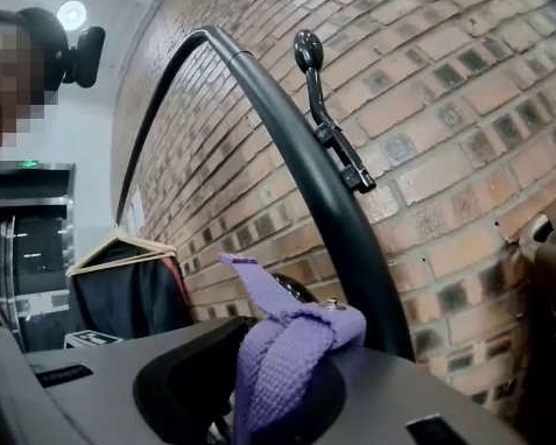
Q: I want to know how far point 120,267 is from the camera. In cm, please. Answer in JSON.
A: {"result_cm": 50.9}
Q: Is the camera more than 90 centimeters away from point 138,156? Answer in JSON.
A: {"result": false}
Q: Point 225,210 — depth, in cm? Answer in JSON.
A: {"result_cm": 47.1}
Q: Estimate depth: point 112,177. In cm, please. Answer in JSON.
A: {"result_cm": 172.0}
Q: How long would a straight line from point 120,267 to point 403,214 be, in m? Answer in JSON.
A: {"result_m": 0.862}
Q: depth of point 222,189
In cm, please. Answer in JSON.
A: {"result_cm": 47.5}
